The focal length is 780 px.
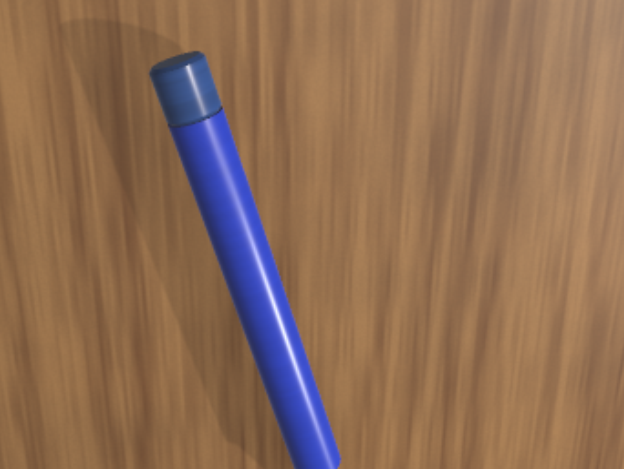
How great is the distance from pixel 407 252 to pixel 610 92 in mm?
67

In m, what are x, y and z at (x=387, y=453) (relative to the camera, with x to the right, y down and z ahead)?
(0.023, 0.067, 0.245)

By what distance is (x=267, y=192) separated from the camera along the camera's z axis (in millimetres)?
207

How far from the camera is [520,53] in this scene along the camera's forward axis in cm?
20.1

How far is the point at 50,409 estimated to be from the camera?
22.5 cm

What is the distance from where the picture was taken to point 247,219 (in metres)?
0.196

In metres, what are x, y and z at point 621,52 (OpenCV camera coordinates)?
(0.079, -0.047, 0.205)

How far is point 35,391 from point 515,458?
0.148 meters

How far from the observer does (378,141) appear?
206mm

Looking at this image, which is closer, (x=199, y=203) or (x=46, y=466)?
(x=199, y=203)

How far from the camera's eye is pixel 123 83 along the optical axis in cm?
19.1

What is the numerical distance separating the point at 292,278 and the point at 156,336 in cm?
4.2

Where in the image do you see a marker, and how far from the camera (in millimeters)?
(247, 265), 199 millimeters

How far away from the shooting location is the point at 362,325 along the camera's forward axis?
0.227m

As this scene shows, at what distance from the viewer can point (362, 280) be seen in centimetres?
22.1

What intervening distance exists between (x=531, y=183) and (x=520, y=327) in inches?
1.76
